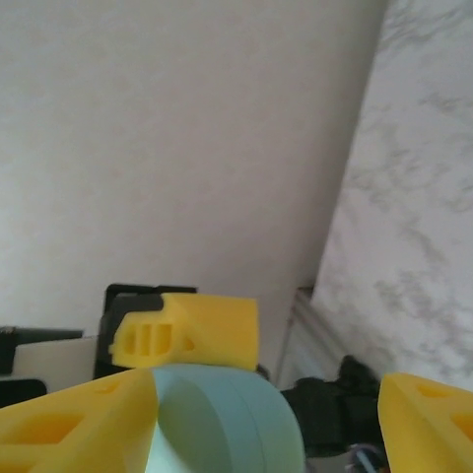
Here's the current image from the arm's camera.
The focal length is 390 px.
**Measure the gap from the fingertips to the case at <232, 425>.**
16 mm.

